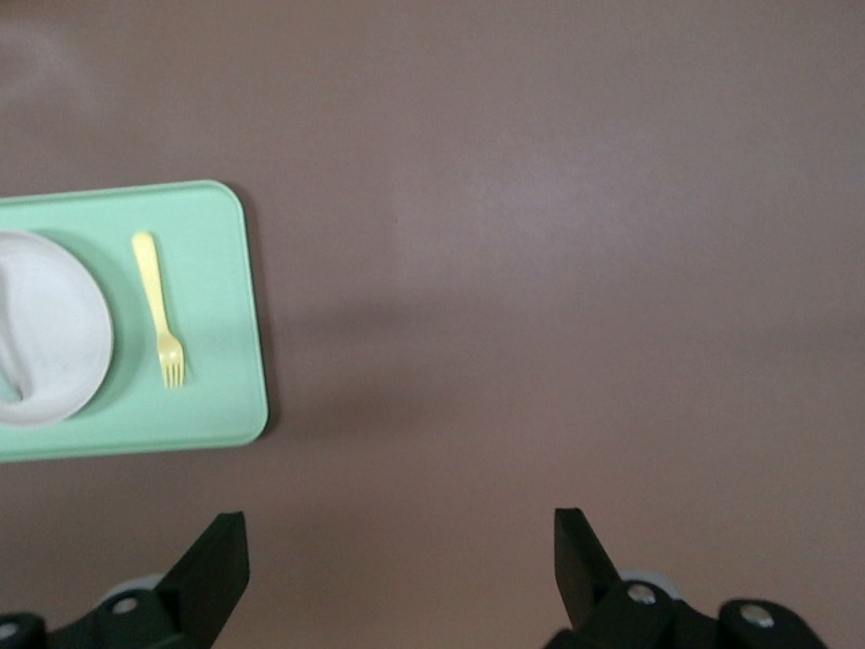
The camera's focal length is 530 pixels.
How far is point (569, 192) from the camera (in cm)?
50.2
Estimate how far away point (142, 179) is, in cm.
51.4
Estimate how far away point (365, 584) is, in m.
0.561
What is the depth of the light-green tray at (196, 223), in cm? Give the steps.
Real size ~ 27.0 cm
Edge pixels: (117, 189), (135, 451)
Size in pixels = sqrt((135 - 117)**2 + (451 - 189)**2) = 263 px
Depth = focal length * real size / size in pixels = 530 * 27.0 / 263 = 54.4 cm
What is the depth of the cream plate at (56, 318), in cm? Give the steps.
Real size ~ 18.2 cm
Edge pixels: (56, 245), (56, 421)
Size in pixels = 421 - 245 = 176 px
Depth = focal length * real size / size in pixels = 530 * 18.2 / 176 = 54.8 cm
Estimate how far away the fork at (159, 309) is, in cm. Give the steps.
Real size ~ 15.9 cm
Edge pixels: (142, 231), (177, 385)
Size in pixels = sqrt((177 - 142)**2 + (385 - 231)**2) = 158 px
Depth = focal length * real size / size in pixels = 530 * 15.9 / 158 = 53.3 cm
